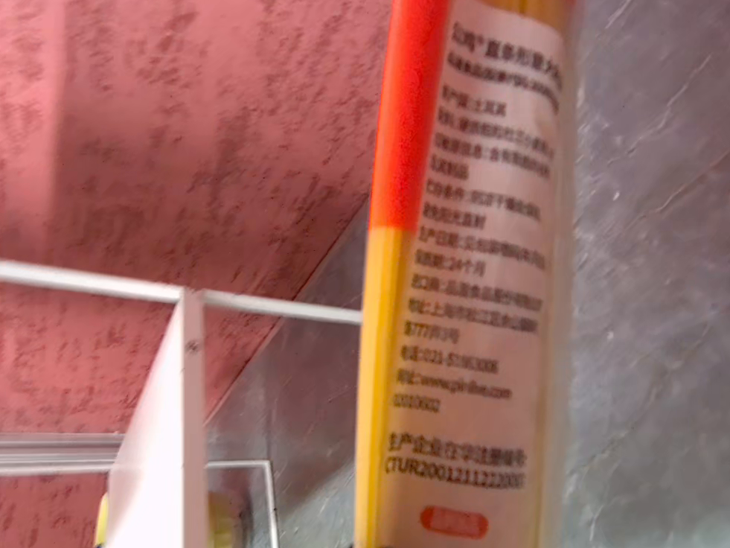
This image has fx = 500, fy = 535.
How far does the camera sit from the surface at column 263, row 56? About 34.5 cm.
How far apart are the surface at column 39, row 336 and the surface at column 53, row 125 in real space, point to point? About 30.9 cm.
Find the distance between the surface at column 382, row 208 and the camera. About 8.8 cm.
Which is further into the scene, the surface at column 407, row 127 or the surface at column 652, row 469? The surface at column 652, row 469.
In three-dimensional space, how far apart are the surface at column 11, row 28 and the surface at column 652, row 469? About 40.5 cm.
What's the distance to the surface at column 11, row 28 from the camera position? About 30.1 cm.
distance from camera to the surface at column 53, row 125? About 35.4 cm.
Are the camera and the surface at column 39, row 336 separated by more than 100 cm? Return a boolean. False
